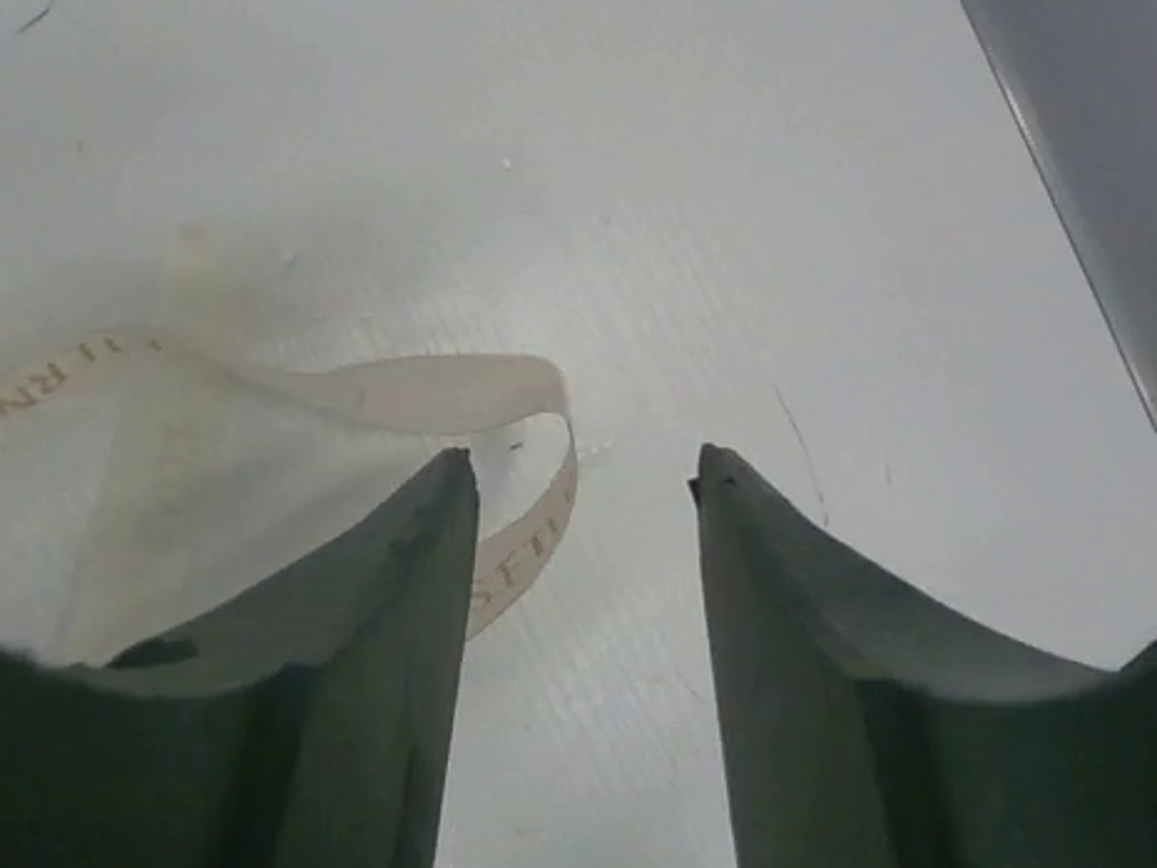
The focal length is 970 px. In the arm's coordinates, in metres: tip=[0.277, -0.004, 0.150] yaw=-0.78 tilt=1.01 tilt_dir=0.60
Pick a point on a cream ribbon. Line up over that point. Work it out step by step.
Cream ribbon: pixel (421, 394)
Where the gripper would land: (452, 462)
Gap right in the image ≈ -0.009 m
Gap up in the image ≈ 0.019 m
Image right, in the arm's axes = (cos(yaw), sin(yaw)) = (cos(-0.78), sin(-0.78)) = (0.711, -0.703)
Image up, in the arm's axes = (-sin(yaw), cos(yaw)) = (0.703, 0.711)
Move = gap right × image right + gap up × image up = -0.009 × (0.711, -0.703) + 0.019 × (0.703, 0.711) = (0.007, 0.020) m
Goal = tip + move = (0.277, -0.004) + (0.007, 0.020) = (0.284, 0.016) m
Length of the move = √(0.007² + 0.020²) = 0.021 m
Lined up already (within 0.02 m)? 0.021 ≥ 0.02, so no
